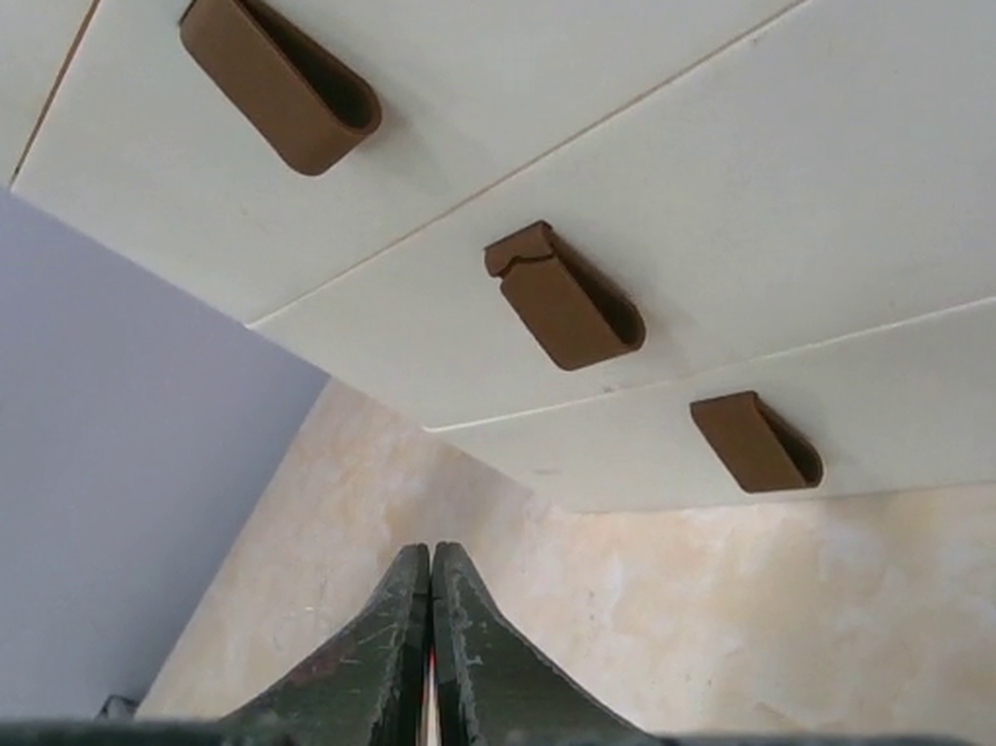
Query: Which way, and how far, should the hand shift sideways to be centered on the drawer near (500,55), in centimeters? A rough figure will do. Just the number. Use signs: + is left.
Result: -1
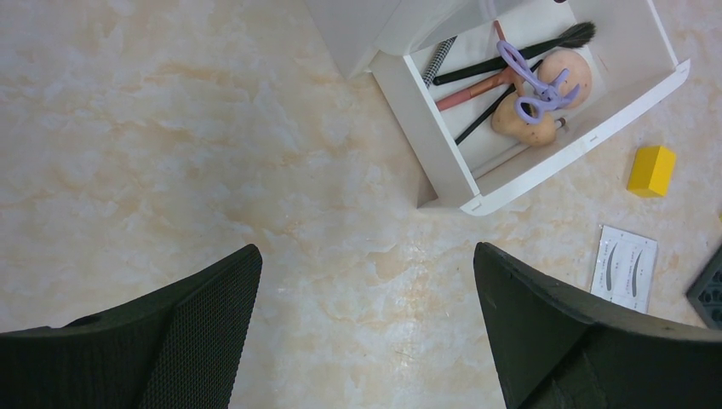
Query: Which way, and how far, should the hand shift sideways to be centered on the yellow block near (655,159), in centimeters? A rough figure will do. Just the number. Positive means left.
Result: -31
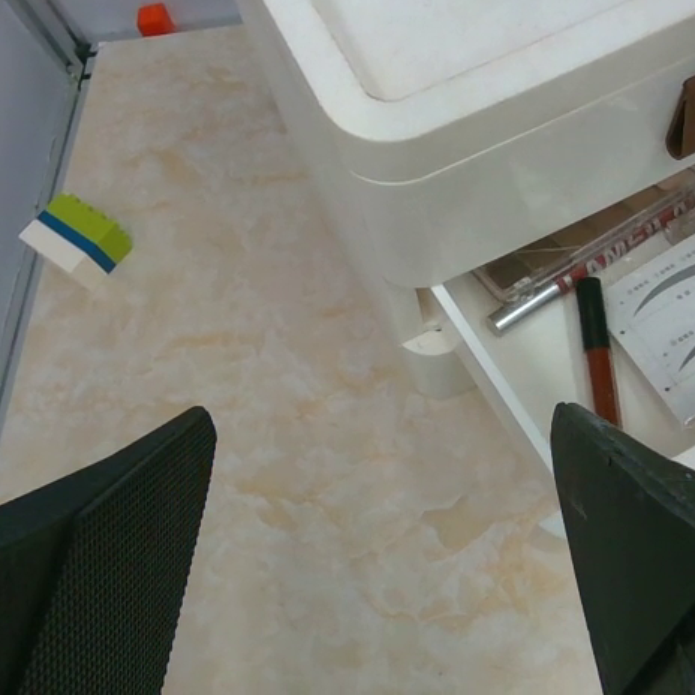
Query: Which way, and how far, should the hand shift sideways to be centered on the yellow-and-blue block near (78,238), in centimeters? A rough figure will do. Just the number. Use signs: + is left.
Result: 23
